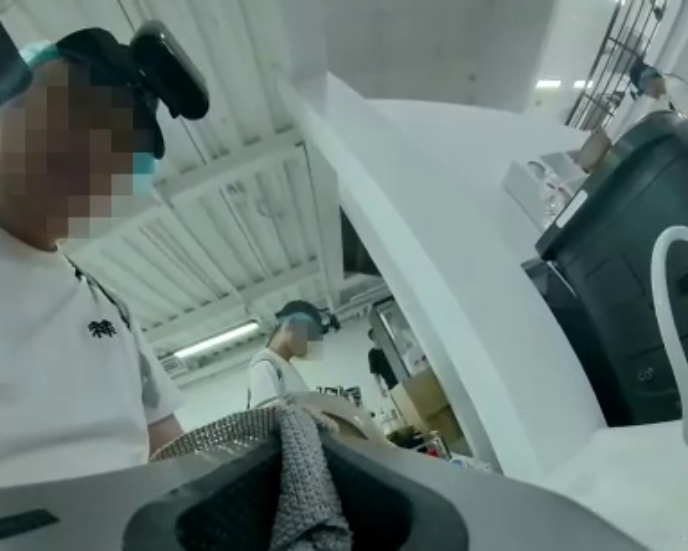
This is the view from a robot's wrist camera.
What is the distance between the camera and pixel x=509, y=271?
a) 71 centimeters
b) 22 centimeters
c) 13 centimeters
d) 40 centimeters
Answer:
a
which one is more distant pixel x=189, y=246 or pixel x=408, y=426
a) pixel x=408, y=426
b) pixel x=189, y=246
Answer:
b
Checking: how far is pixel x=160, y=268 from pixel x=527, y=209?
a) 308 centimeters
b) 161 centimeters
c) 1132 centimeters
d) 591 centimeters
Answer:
a
